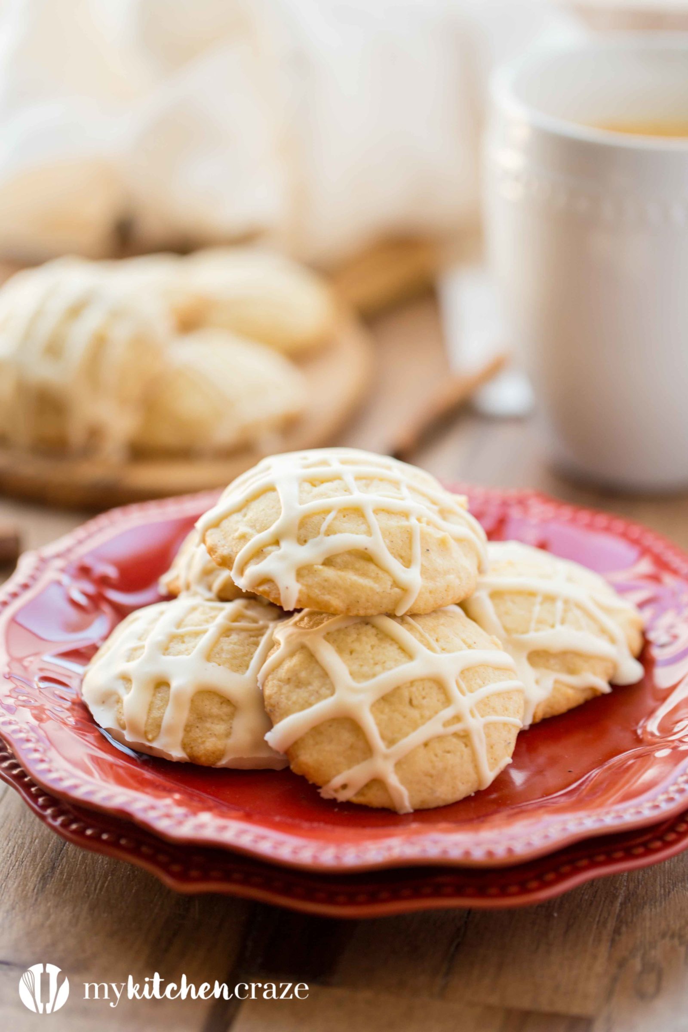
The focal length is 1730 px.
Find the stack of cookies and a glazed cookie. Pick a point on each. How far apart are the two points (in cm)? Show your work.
Stack of cookies: pixel (359, 638), depth ~ 39.2 cm
Glazed cookie: pixel (345, 535), depth ~ 38.6 cm
Difference across the image ~ 2.4 cm
Depth difference = 39.2 - 38.6 = 0.6 cm
Total distance = sqrt(difference across the image**2 + depth difference**2) = sqrt(2.4**2 + 0.6**2) = 2.5 cm
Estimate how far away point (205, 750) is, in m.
0.394
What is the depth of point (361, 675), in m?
0.386
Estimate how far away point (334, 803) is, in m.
0.386
